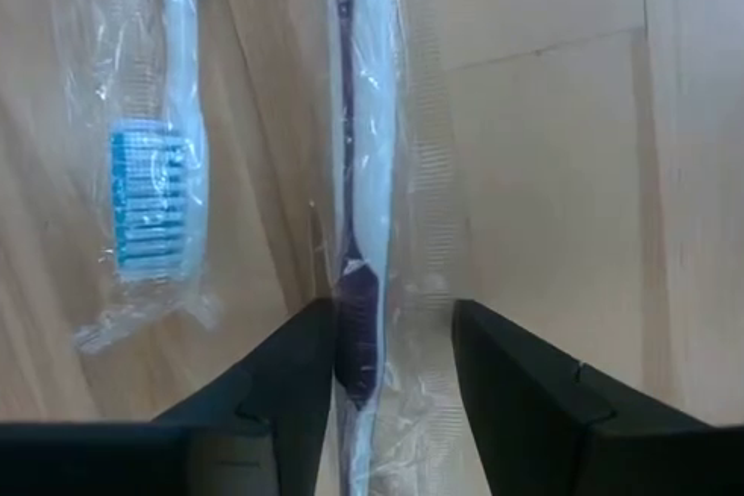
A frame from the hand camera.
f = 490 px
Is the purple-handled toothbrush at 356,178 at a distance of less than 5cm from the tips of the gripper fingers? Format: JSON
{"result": true}
